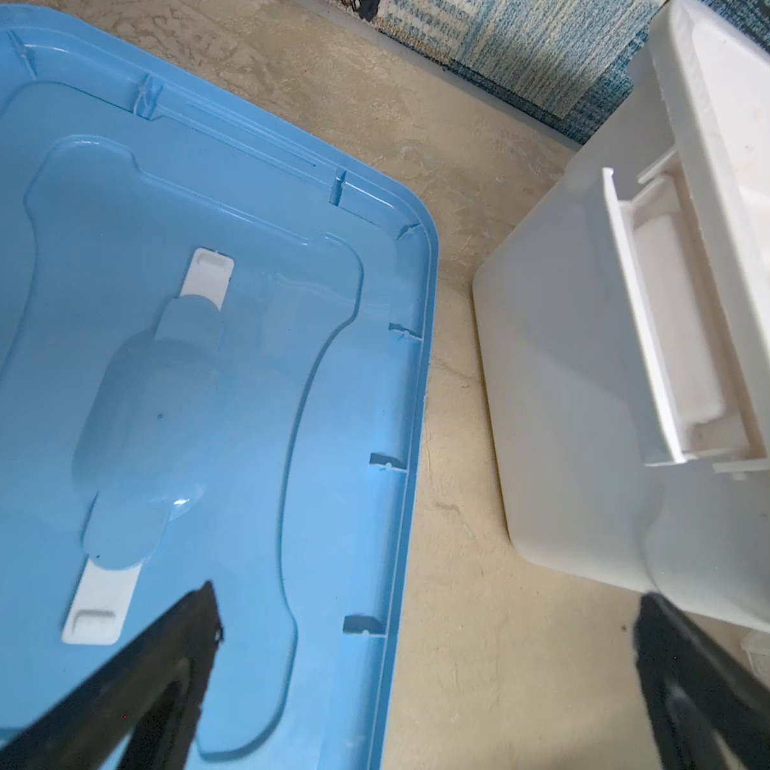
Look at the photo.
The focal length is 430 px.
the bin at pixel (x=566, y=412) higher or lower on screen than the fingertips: Higher.
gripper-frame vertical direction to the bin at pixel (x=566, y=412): Down.
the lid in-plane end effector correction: 16.1 cm left / 2.0 cm up.
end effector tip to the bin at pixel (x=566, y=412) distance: 14.1 cm.
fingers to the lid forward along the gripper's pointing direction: 10.8 cm.
